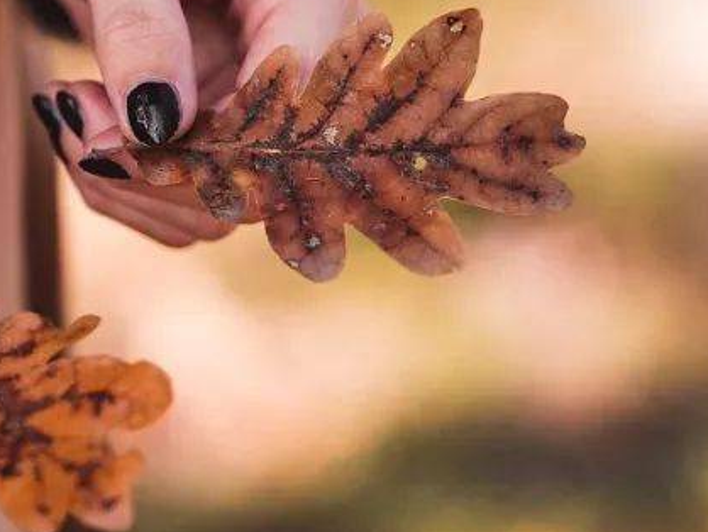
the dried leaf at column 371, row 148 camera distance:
578 millimeters.
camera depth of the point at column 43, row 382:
546 millimeters.
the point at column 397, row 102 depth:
577 millimeters.
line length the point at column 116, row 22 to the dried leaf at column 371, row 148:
70 millimeters.
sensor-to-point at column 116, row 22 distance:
592 millimeters.
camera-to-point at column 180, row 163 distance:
588 millimeters.
